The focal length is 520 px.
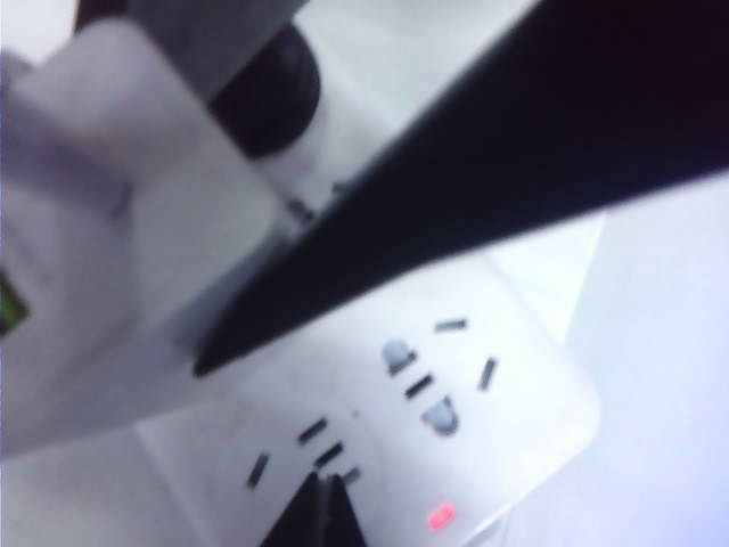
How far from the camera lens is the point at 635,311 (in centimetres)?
15.8

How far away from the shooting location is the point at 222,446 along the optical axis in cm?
14.5

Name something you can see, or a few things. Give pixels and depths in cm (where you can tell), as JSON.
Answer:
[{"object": "socket", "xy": [478, 389], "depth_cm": 14.7}, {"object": "red light", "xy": [441, 516], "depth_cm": 14.0}, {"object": "black plug", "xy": [268, 96]}]

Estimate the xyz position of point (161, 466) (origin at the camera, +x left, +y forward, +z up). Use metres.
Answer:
(0.060, 0.146, -0.054)

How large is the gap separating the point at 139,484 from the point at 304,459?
0.155 feet

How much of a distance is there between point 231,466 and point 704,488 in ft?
0.441

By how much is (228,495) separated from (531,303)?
0.103 m

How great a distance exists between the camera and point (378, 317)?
15.1cm

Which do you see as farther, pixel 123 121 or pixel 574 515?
pixel 574 515

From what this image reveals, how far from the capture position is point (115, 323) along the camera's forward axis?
0.188 ft

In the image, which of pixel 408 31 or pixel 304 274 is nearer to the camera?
pixel 304 274

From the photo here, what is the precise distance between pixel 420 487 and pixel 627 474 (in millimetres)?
60

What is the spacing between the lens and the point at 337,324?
0.150 metres

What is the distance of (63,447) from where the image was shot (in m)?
0.147

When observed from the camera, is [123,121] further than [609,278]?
No

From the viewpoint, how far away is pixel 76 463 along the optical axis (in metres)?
0.147

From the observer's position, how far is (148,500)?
14.5 cm

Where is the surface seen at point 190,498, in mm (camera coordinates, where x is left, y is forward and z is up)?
(51, 144, -62)
